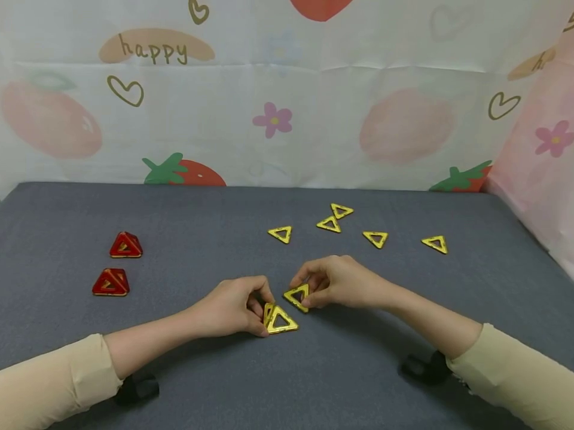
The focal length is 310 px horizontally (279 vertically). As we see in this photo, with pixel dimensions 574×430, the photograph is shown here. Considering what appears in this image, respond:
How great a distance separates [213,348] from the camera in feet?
1.30

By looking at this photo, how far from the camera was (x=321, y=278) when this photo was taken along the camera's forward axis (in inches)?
17.56

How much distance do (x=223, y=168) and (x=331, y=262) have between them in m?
0.32

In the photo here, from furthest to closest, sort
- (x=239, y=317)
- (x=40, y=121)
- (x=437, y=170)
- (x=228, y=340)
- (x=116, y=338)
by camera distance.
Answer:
(x=437, y=170), (x=40, y=121), (x=228, y=340), (x=239, y=317), (x=116, y=338)

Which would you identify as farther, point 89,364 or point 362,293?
point 362,293

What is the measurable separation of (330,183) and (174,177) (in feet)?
1.06

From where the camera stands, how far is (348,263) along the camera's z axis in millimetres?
406

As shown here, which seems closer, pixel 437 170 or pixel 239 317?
pixel 239 317

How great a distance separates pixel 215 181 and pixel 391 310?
0.43 m

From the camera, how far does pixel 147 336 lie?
30.1cm

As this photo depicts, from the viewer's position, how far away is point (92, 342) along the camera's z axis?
0.28 metres

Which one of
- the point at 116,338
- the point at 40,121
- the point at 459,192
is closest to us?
the point at 116,338

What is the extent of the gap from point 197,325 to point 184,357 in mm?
94

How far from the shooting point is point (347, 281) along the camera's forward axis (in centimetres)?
39.4

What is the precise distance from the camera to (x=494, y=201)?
0.69 metres

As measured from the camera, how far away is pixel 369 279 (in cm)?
38.6

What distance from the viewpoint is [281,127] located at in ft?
1.81

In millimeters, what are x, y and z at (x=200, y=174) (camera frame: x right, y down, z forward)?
(-177, -92, 615)

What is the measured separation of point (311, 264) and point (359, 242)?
0.16 metres

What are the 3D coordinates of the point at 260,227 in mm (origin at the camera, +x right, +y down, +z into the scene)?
(-49, 26, 564)

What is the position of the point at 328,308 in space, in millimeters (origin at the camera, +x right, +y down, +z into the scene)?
(59, 149, 445)

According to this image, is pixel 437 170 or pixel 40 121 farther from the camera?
pixel 437 170

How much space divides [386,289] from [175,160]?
1.473 ft
